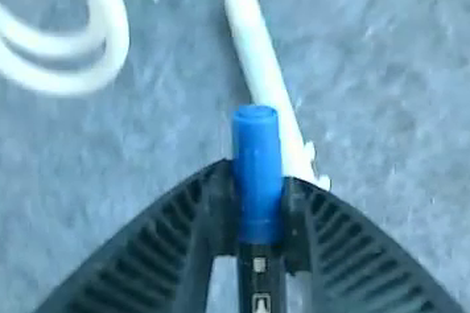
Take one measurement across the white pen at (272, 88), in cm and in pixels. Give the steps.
Physical span ≈ 1.2 cm
Edges: (251, 97), (285, 84)
Span in pixels = sqrt((285 - 251)^2 + (97 - 84)^2) = 36 px
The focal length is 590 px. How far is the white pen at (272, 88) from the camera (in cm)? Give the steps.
Distance from the camera = focal length * physical span / span in pixels = 590 * 1.2 / 36 = 19.7 cm
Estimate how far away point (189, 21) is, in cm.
21.6
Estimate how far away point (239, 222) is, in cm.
12.3
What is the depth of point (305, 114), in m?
0.212
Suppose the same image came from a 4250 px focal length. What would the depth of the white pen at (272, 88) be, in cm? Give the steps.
Distance from the camera = focal length * physical span / span in pixels = 4250 * 1.2 / 36 = 141.7 cm
